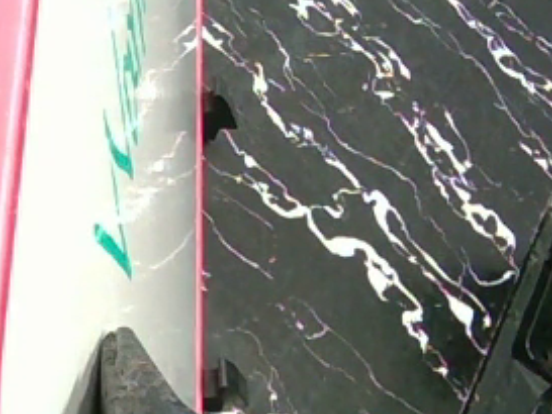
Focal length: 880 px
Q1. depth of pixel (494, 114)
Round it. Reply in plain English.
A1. About 65 centimeters.

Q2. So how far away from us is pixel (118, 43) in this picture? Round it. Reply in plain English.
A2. 15 centimeters or so.

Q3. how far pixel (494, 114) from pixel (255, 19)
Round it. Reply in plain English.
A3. Close to 20 centimeters.

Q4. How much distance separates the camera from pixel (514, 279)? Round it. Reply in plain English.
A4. It's roughly 59 centimeters from the lens.

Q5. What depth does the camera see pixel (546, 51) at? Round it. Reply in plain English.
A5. Roughly 73 centimeters.

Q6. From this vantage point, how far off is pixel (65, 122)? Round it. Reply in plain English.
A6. The camera is 11 centimeters from pixel (65, 122).

